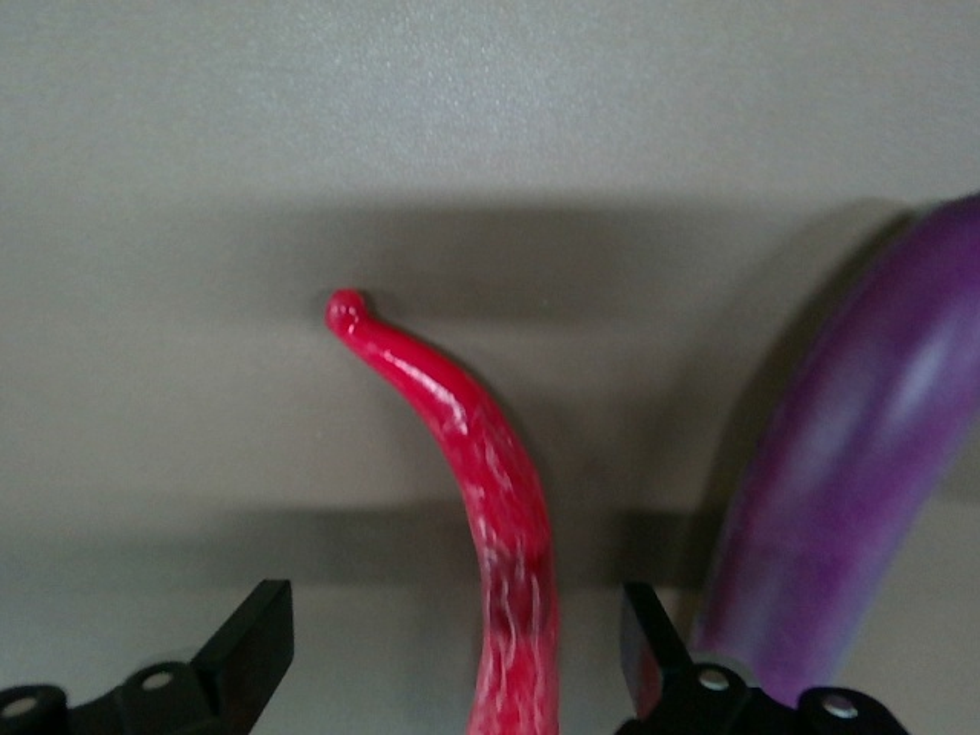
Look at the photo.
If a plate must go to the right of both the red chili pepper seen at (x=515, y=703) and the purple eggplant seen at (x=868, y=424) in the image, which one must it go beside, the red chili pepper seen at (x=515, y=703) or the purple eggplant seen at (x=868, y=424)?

the purple eggplant

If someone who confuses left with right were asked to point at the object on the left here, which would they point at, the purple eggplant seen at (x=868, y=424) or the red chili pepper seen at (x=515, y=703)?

the purple eggplant

